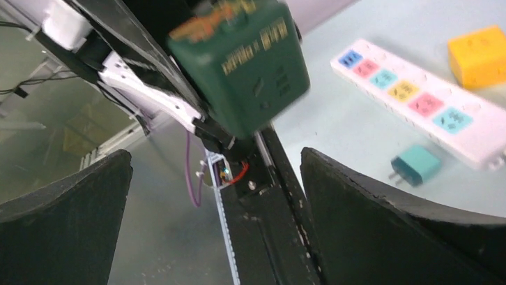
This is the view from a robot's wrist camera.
Does the white power strip @ (463, 122) need to be pushed right or left to be horizontally centred in the photo?
left
Hey, the gripper's getting a bit close to the small teal plug @ (416, 164) — which way should it scoot sideways to back off?
left
After a forward step of 4.9 inches, would the gripper's fingertips sit beyond the white power strip @ (463, 122)?
No
